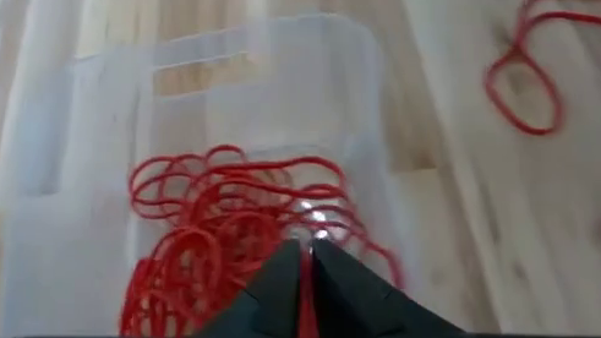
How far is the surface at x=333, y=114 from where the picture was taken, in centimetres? About 23.2 cm.
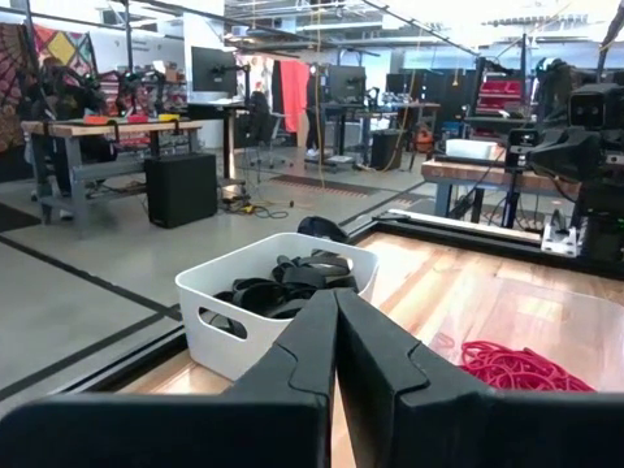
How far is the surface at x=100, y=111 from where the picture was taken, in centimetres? About 346.1 cm.
